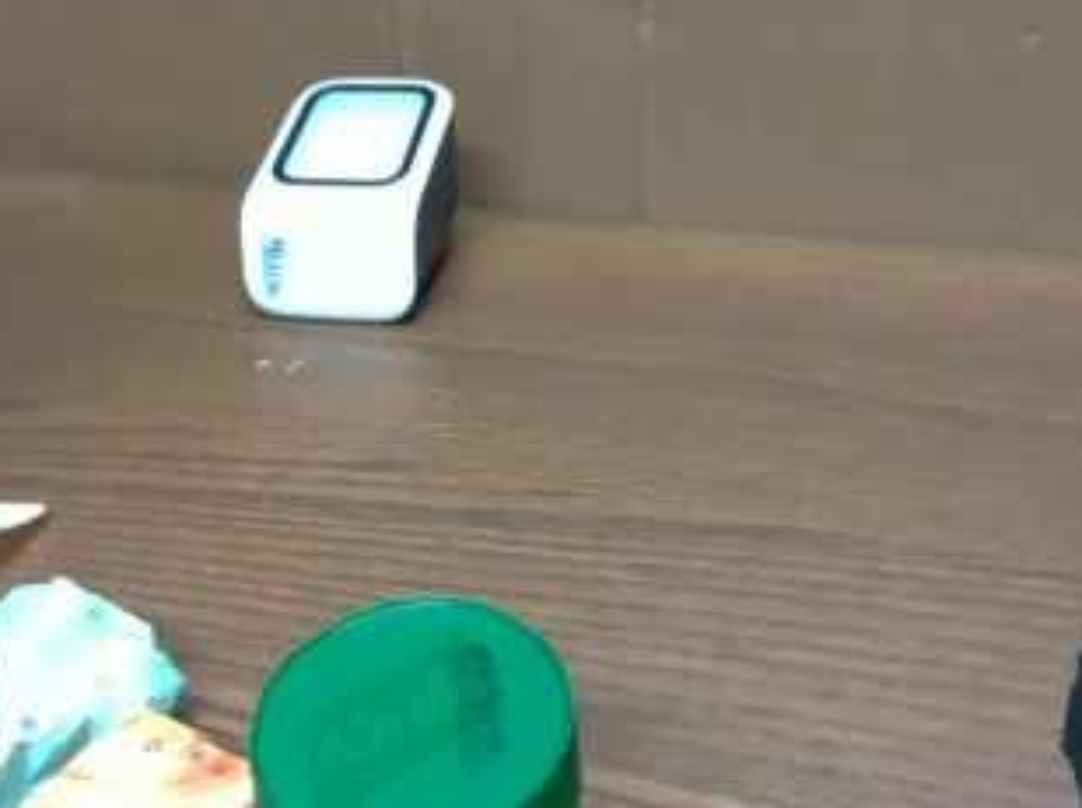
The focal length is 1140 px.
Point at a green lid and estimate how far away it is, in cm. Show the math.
Position in the image: (414, 750)
Opposite edges: (250, 745), (576, 745)
Apparent size = 576 - 250 = 326 px
Physical size ≈ 6.4 cm
Depth = focal length * physical size / apparent size = 1140 * 6.4 / 326 = 22.4 cm
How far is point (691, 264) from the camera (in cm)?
60.5
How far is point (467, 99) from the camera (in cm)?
67.2
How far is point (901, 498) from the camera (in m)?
0.413
